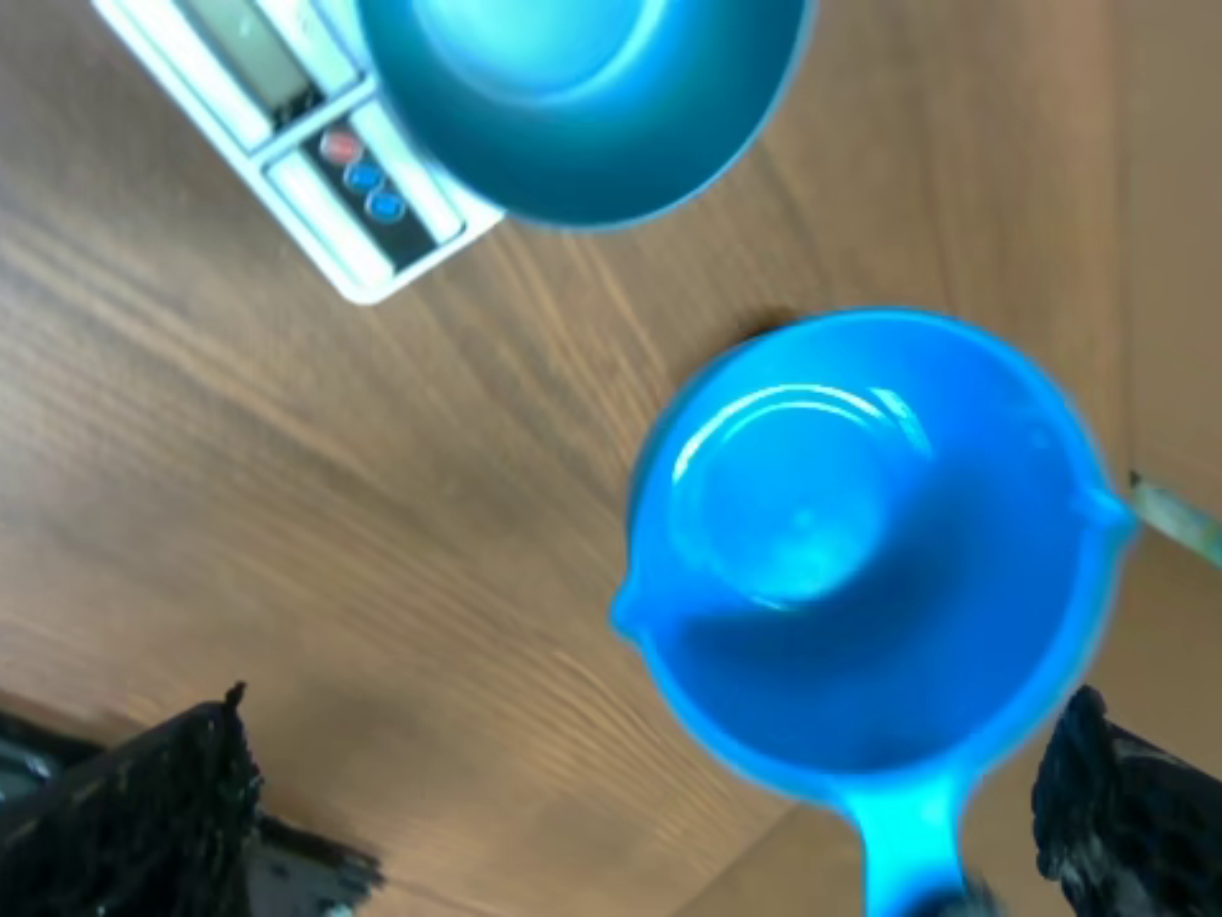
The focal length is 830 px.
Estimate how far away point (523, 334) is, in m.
0.436
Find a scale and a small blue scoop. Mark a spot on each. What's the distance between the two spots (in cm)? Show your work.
Scale: at (258, 62), depth ≈ 30.1 cm
Small blue scoop: at (879, 520), depth ≈ 17.4 cm
Gap in the image plane ≈ 25.0 cm
Depth gap = 30.1 − 17.4 = 12.7 cm
Total distance = √(gap in the image plane² + depth gap²) = √(25.0² + 12.7²) = 28.0 cm
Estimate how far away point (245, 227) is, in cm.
34.4
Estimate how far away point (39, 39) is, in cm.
28.2
